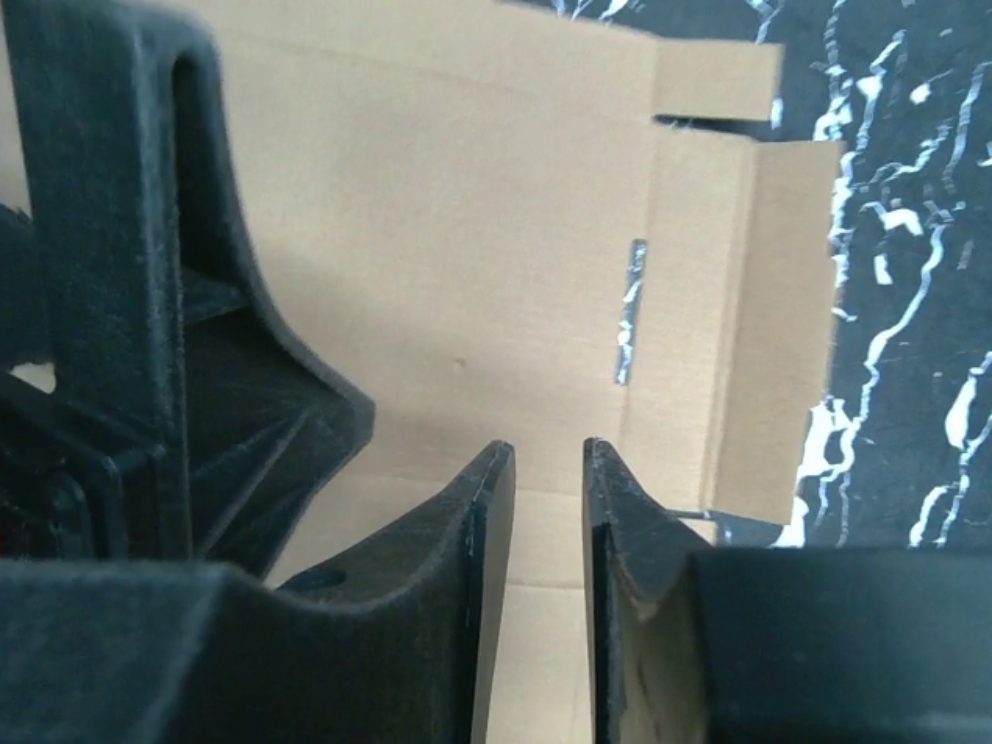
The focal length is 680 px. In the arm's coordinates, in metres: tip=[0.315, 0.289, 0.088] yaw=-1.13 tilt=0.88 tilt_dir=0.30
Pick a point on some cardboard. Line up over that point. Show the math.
Cardboard: pixel (455, 157)
Going straight down, the gripper lands at: (514, 429)
Gap right in the picture ≈ -0.019 m
Gap up in the picture ≈ 0.089 m
Picture right, in the arm's axes = (cos(yaw), sin(yaw)) = (cos(-1.13), sin(-1.13)) = (0.427, -0.904)
Picture up, in the arm's axes = (-sin(yaw), cos(yaw)) = (0.904, 0.427)
Move = gap right · picture right + gap up · picture up = -0.019 · (0.427, -0.904) + 0.089 · (0.904, 0.427) = (0.072, 0.055) m
Goal = tip + move = (0.315, 0.289) + (0.072, 0.055) = (0.387, 0.344) m
Length of the move = √(0.072² + 0.055²) = 0.091 m
Lined up before the move (within 0.02 m)? 0.091 ≥ 0.02, so no
